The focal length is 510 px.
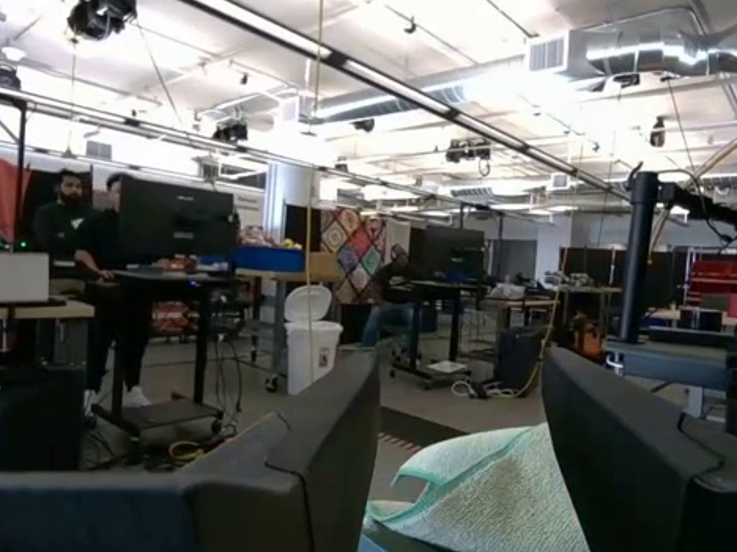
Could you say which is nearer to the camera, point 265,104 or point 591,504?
point 591,504

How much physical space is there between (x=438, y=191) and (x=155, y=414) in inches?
158.74

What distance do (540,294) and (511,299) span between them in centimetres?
47.2

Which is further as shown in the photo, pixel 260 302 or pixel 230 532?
pixel 260 302

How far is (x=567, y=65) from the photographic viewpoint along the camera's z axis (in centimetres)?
386.8

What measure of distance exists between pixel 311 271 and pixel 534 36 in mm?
2796

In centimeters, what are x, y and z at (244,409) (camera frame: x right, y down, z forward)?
(-88.4, 96.7, 377.1)

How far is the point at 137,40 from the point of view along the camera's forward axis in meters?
4.955

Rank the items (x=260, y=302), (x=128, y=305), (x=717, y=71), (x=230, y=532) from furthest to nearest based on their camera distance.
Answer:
(x=260, y=302) > (x=717, y=71) > (x=128, y=305) > (x=230, y=532)

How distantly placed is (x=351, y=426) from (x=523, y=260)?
20.185 ft

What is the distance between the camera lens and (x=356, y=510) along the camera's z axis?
8.4 centimetres

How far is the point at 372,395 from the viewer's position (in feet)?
0.302

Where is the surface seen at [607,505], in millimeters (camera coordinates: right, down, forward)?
(37, 36, 75)

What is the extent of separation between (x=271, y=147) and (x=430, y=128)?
1869 millimetres

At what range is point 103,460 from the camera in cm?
277.8

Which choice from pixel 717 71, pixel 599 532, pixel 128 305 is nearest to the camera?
pixel 599 532

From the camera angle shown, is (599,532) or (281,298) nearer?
(599,532)

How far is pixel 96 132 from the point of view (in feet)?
18.643

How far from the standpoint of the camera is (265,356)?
525.9 centimetres

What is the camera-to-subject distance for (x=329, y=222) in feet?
19.506

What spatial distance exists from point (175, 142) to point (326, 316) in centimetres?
288.3

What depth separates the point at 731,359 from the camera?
1.865 feet

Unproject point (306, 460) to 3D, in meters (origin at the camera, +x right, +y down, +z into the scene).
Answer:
(-0.007, 0.022, 0.062)
